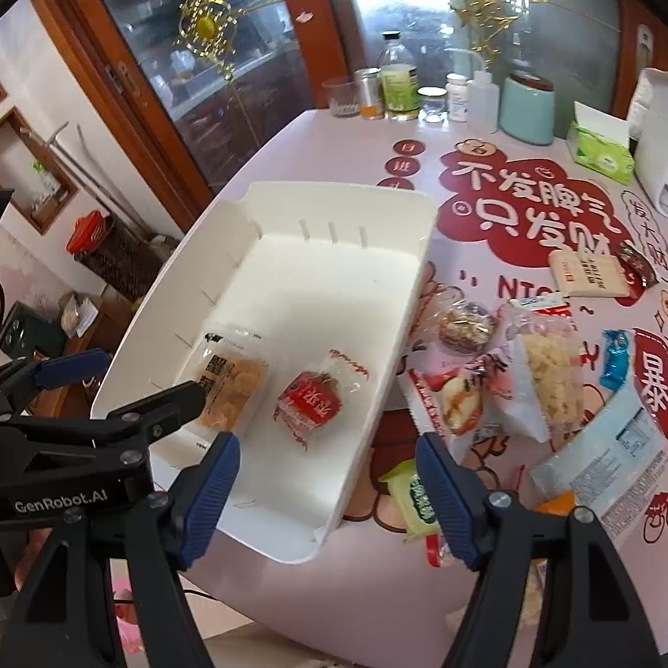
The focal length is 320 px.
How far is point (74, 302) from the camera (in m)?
0.998
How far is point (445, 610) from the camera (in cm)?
18.1
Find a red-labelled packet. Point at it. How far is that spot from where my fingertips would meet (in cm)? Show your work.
Where the fingertips would meet: pixel (330, 440), depth ≈ 12.9 cm
Red-labelled packet: pixel (313, 397), depth ≈ 25.4 cm
Ahead = object depth - fingertip depth = 25.4 - 12.9 = 12.5 cm
Right of the fingertips ≈ -1.2 cm
Down from the fingertips ≈ 0.0 cm
Straight-line distance = √(ahead² + right² + down²) = √(12.5² + (-1.2)² + 0.0²) = 12.6 cm
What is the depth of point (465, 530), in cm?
6.6
